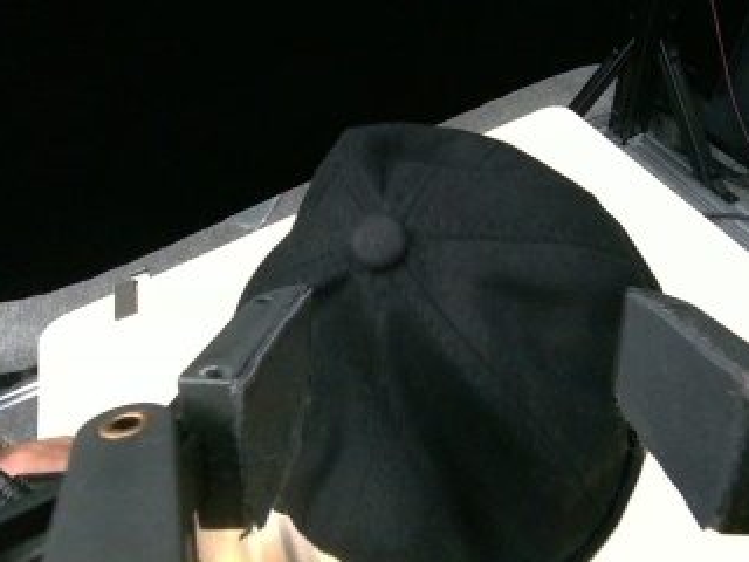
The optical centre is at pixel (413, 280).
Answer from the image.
Estimate the camera-relative 3D coordinates of the crown. Units: cm. Axes: x forward, y left, z up.
=> (14.1, -1.2, -2.0)
The camera defines the axes x forward, y left, z up. What's the position of the top button relative to it in cm?
=> (14.3, 0.9, 1.1)
